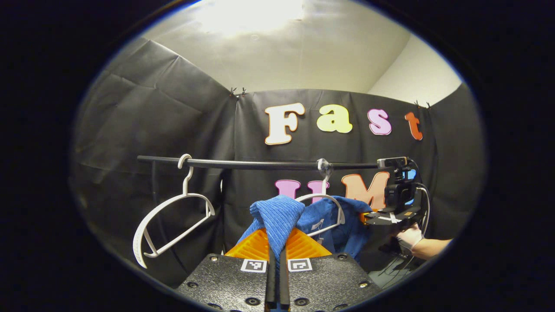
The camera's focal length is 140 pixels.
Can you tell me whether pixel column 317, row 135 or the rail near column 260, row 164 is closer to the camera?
The rail near column 260, row 164
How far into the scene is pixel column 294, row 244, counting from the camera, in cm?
9.5 centimetres
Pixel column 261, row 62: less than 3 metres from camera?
Yes
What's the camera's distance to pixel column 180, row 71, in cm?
41.7 centimetres
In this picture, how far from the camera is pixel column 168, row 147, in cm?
43.9 centimetres
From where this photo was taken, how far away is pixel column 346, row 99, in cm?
76.3 centimetres
